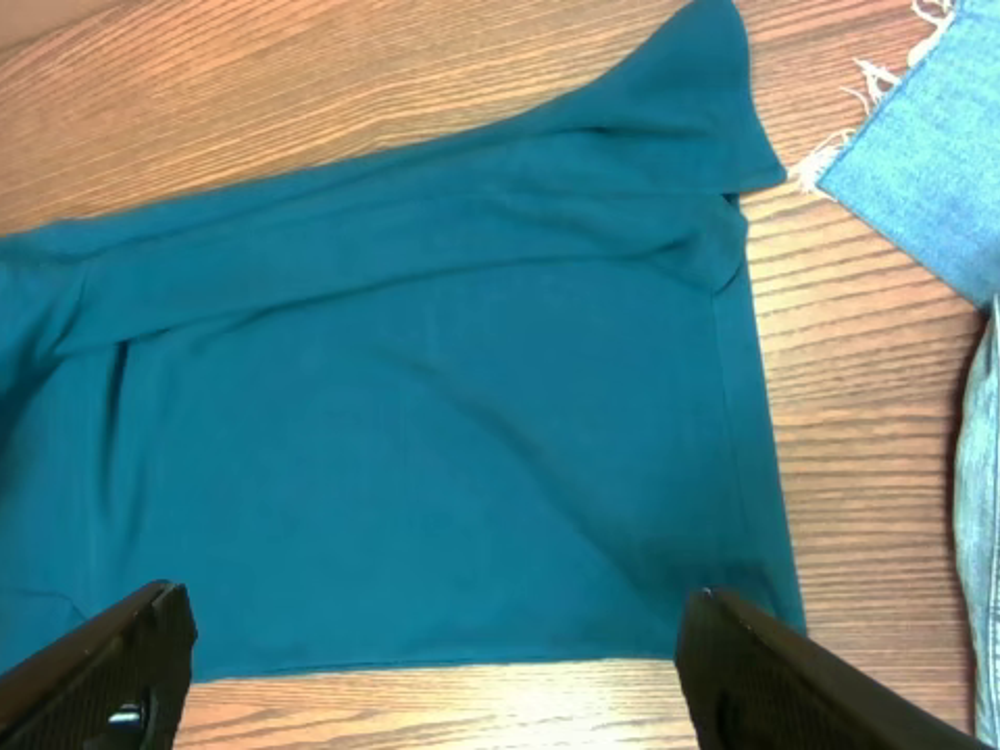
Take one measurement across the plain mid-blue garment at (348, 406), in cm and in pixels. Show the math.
Real span: about 33.4 cm
Opposite edges: (289, 176), (414, 662)
Apparent span = sqrt((414 - 289)^2 + (662 - 176)^2) = 502 px
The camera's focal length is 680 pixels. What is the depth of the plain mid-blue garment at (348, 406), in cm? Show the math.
Distance from the camera = focal length * real span / apparent span = 680 * 33.4 / 502 = 45.2 cm
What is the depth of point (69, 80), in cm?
54.2
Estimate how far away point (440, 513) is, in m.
0.43
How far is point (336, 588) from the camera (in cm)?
45.0
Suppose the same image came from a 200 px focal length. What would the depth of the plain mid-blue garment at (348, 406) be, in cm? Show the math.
Distance from the camera = focal length * real span / apparent span = 200 * 33.4 / 502 = 13.3 cm
